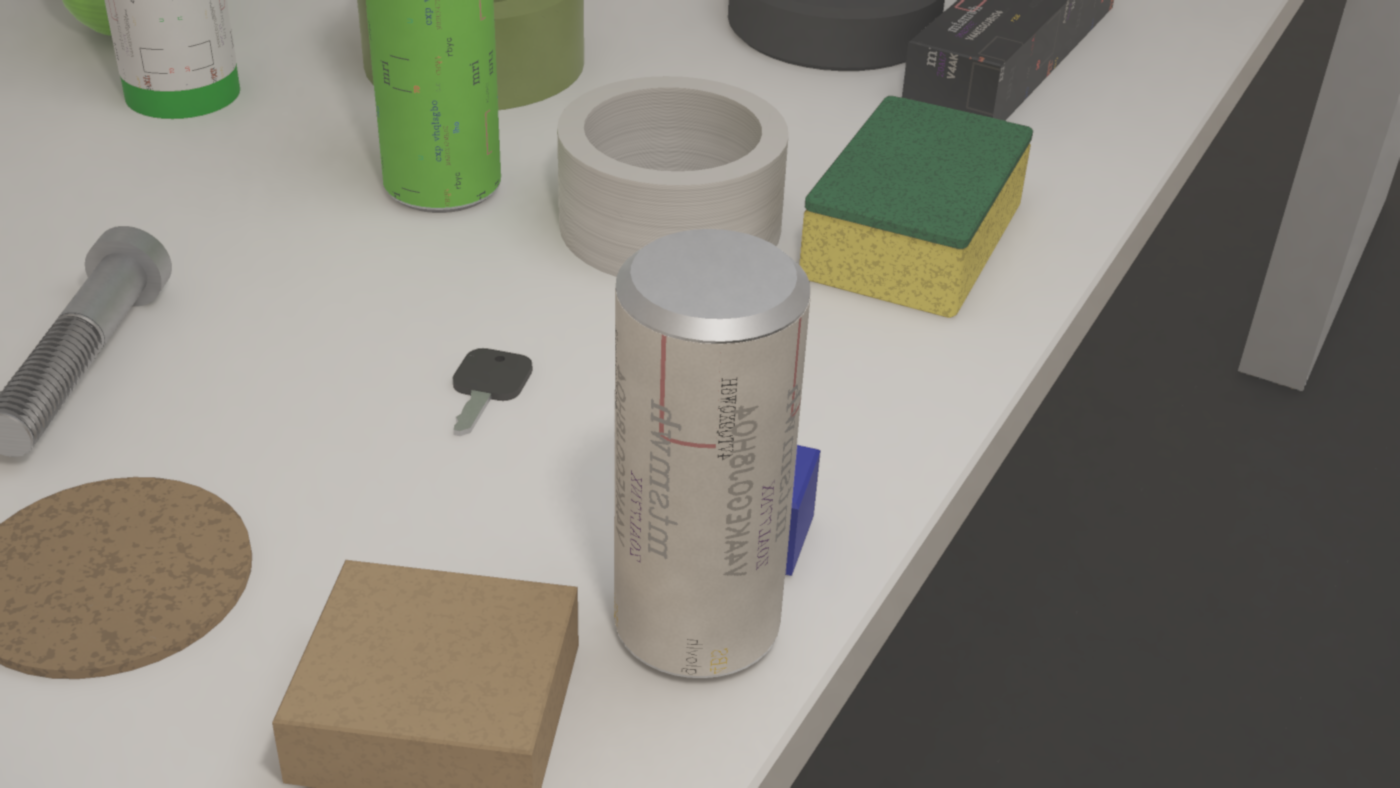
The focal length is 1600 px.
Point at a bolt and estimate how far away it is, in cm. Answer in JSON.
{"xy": [81, 332], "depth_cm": 59.2}
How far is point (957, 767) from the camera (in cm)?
166.4
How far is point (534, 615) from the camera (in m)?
0.476
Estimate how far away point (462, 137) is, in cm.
68.8
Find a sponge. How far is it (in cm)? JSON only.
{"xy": [915, 205], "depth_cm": 65.2}
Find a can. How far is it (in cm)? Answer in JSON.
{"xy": [705, 447], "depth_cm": 43.5}
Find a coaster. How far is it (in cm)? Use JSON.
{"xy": [117, 576], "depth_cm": 51.6}
